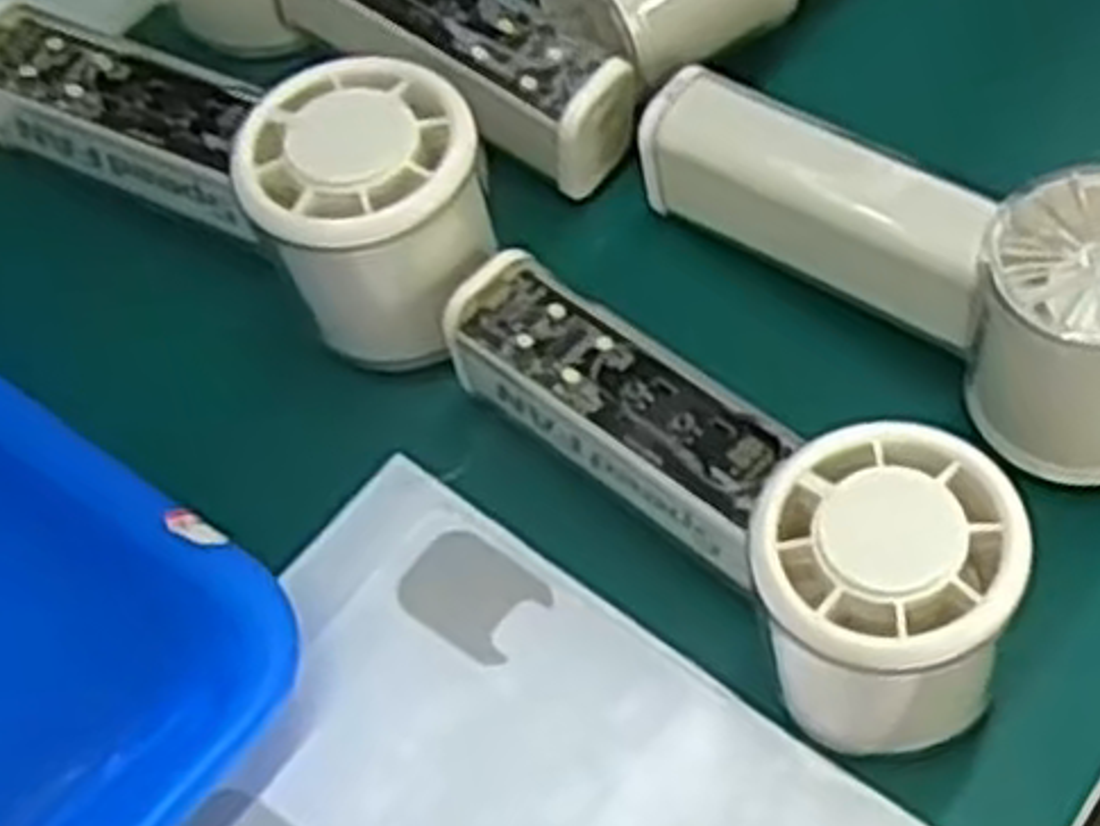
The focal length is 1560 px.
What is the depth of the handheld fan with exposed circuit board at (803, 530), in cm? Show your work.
Edges: (504, 249), (973, 726)
Physical size ≈ 15.4 cm
Apparent size = √((973 − 504)² + (726 − 249)²) = 669 px
Distance from the camera = focal length × physical size ÷ apparent size = 1560 × 15.4 ÷ 669 = 35.9 cm
